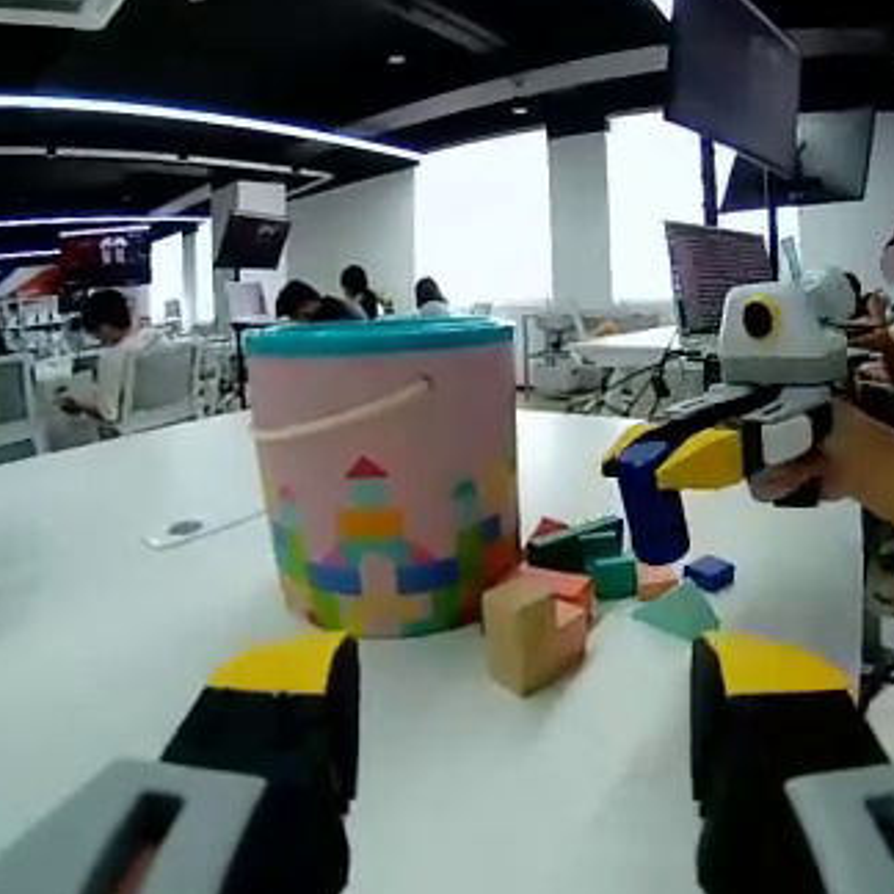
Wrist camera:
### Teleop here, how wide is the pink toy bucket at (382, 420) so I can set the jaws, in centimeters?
approximately 17.2 centimeters

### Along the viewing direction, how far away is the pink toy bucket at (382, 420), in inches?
approximately 13.2 inches

